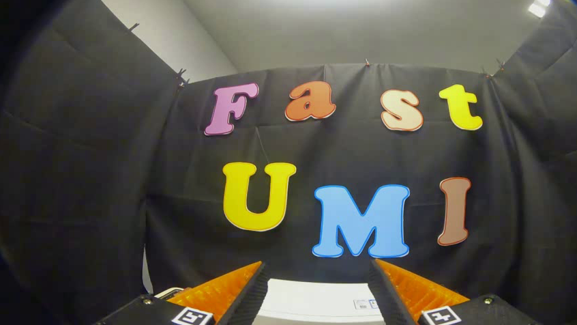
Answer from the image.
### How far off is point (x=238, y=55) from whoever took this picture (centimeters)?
245 centimeters.

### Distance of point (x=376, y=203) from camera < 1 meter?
Yes.

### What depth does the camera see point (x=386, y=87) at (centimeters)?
90 centimeters.

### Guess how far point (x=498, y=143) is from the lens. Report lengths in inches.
24 inches.

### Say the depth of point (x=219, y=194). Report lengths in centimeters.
88 centimeters.

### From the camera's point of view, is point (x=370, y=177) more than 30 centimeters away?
Yes.

